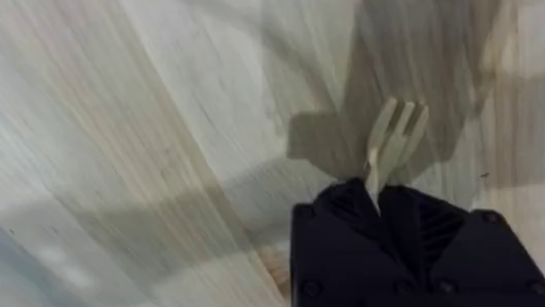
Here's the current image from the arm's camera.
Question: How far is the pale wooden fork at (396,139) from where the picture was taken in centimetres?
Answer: 19.7 cm

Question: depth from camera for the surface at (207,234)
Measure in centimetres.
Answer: 22.9 cm

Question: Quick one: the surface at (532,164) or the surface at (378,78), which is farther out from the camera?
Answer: the surface at (532,164)

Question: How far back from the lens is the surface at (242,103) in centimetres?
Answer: 17.9 cm

